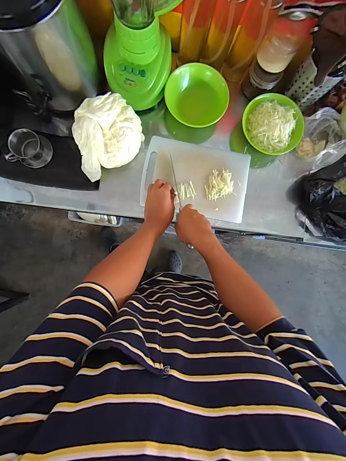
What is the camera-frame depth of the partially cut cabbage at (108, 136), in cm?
52.9
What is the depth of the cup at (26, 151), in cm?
53.5
